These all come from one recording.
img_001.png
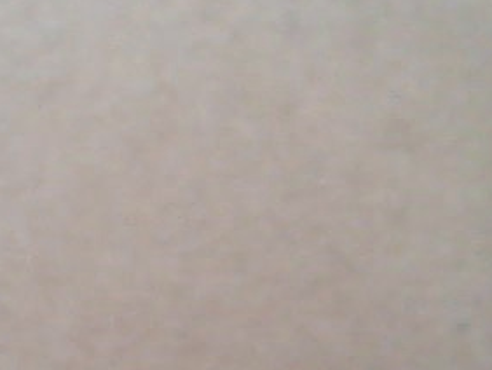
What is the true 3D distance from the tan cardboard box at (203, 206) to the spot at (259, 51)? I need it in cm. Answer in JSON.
{"result_cm": 1.4}
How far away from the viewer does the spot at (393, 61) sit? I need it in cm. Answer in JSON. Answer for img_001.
{"result_cm": 7.2}
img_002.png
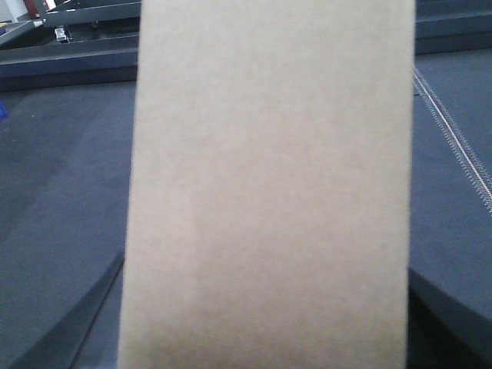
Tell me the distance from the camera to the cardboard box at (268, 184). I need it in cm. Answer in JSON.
{"result_cm": 7.7}
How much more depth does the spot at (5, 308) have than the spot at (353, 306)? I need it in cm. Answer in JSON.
{"result_cm": 37.7}
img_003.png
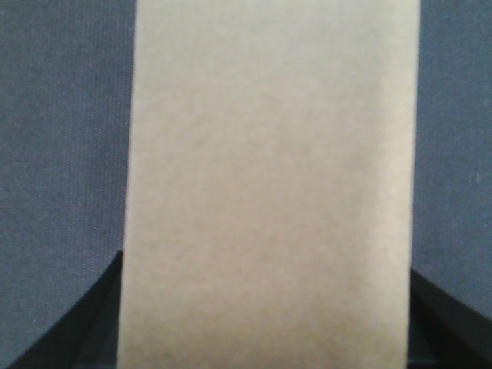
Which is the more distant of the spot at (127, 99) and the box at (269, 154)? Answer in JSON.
{"result": "spot at (127, 99)"}
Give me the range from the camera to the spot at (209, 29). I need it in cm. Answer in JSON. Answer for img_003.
{"result_cm": 7.4}
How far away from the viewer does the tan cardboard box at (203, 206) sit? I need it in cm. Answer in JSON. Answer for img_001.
{"result_cm": 7.1}
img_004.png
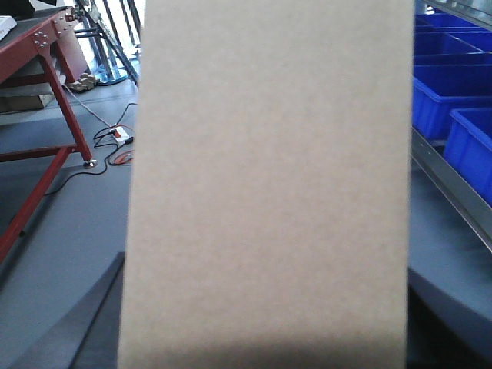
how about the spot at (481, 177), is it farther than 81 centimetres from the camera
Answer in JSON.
{"result": true}
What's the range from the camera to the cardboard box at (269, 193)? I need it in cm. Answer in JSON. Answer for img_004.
{"result_cm": 7.3}
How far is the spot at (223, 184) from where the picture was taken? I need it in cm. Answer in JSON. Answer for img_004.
{"result_cm": 7.3}
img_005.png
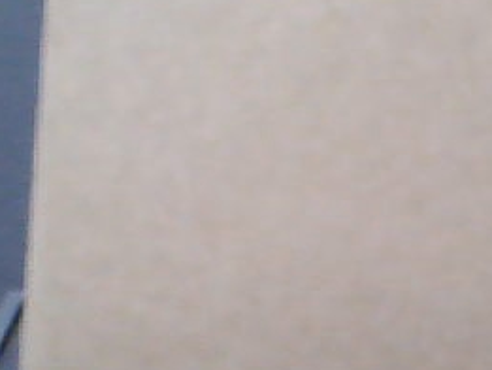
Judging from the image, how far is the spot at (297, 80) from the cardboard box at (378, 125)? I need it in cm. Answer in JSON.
{"result_cm": 0.8}
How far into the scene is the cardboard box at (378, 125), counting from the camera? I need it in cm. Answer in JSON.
{"result_cm": 7.4}
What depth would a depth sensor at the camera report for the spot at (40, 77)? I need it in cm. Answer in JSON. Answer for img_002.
{"result_cm": 100.8}
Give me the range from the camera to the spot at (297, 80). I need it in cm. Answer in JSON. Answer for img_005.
{"result_cm": 7.5}
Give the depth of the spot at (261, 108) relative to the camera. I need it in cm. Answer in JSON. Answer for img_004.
{"result_cm": 7.3}
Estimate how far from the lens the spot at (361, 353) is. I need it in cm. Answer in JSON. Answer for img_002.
{"result_cm": 7.4}
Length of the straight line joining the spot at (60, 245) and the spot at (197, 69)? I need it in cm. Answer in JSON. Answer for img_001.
{"result_cm": 1.9}
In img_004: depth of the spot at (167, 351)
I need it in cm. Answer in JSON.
{"result_cm": 7.2}
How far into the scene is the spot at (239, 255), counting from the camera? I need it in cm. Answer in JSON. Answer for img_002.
{"result_cm": 7.7}
